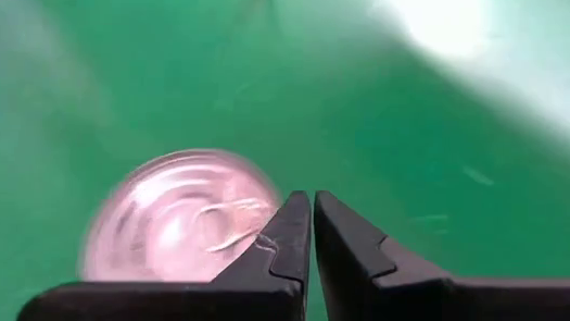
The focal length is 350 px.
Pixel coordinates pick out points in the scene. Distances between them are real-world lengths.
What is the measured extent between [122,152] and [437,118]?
19.5 cm

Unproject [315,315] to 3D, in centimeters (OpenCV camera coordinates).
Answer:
(1.4, 7.1, 16.4)

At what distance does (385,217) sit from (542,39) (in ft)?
0.607

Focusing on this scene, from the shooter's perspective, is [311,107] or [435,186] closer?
[435,186]

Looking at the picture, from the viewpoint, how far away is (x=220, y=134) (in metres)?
0.219

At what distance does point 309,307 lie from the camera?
16.6 cm

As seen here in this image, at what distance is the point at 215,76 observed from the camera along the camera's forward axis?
244mm

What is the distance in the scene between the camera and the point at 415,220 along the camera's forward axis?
0.607 ft

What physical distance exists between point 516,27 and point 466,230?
171 mm

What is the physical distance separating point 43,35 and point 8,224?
0.538 feet

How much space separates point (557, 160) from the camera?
7.81 inches

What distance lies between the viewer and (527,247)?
0.573 feet

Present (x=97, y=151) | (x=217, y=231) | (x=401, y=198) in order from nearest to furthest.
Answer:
1. (x=217, y=231)
2. (x=401, y=198)
3. (x=97, y=151)

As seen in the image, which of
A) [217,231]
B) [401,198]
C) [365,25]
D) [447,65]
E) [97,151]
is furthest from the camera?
[365,25]

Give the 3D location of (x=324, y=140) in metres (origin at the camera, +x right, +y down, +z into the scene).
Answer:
(0.023, -0.012, 0.213)

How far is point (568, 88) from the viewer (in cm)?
22.4

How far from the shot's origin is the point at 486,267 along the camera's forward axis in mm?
171

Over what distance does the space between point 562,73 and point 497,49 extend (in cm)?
4.2

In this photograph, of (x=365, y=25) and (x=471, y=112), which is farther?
(x=365, y=25)

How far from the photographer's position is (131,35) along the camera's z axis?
10.67 inches

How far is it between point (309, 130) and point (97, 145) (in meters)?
0.133

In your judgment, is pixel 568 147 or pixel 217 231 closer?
pixel 217 231

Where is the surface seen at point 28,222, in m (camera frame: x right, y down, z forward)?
(-0.142, 0.034, 0.194)
